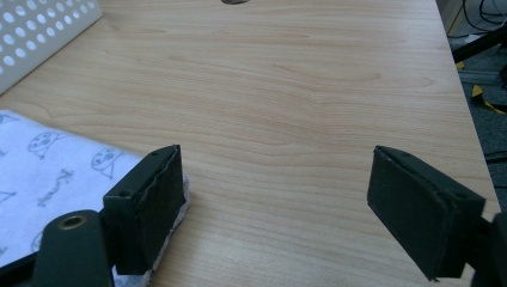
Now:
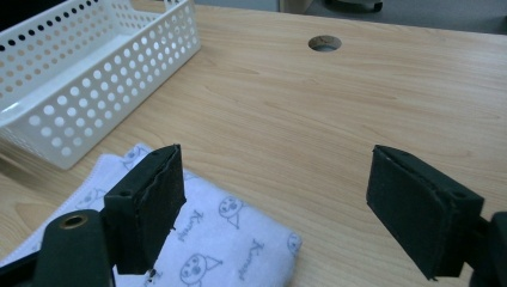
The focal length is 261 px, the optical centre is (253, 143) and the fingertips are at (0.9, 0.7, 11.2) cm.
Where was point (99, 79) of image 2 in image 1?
out of view
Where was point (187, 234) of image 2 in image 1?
[50, 198]
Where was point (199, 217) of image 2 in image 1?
[67, 176]
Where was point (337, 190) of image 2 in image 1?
[243, 129]
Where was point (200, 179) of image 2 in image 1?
[75, 137]
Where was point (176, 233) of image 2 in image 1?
[36, 199]
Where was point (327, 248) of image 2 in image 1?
[228, 189]
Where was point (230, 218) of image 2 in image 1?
[104, 169]
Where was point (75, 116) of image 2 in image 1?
out of view
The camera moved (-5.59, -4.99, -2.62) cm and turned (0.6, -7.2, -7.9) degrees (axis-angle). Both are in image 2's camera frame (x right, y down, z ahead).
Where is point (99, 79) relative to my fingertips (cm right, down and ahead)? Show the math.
In image 1: out of view, so can't triangulate
Depth ≈ 28.0 cm
Right of the camera = (x − centre x) × depth / focal length = (99 − 253) × 28.0 / 261 = -16.5 cm
Down from the camera = (y − centre y) × depth / focal length = (79 − 143) × 28.0 / 261 = -6.9 cm
From the fingertips = (right, down, depth) − fingertips = (-16.5, -6.9, 28.0) − (0.9, 0.7, 11.2) = (-17.4, -7.6, 16.8) cm
Between the fingers? no
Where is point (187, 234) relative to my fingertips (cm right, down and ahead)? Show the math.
In image 1: (50, 198)
Lens distortion: small
With the camera's turn undone = (50, 198) rotated by (-0.6, 7.2, 7.9) degrees = (93, 172)
Parallax in x = 93 − 187 = -94 px
Pixels from centre = 93 − 253 = -160 px
Depth = (focal length × move right − pixels from centre × move ahead) / parallax = (261 × (-5.59) − (-160) × (-2.62)) / (-94) = (-1458.99 − 419.2) / (-94) = -1878.19 / (-94) = 20.0 cm
Right of the camera = (x − centre x) × depth / focal length = (187 − 253) × 20.0 / 261 = -5.1 cm
Down from the camera = (y − centre y) × depth / focal length = (234 − 143) × 20.0 / 261 = 7.0 cm
From the fingertips = (right, down, depth) − fingertips = (-5.1, 7.0, 20.0) − (0.9, 0.7, 11.2) = (-6.0, 6.3, 8.8) cm
Between the fingers? no
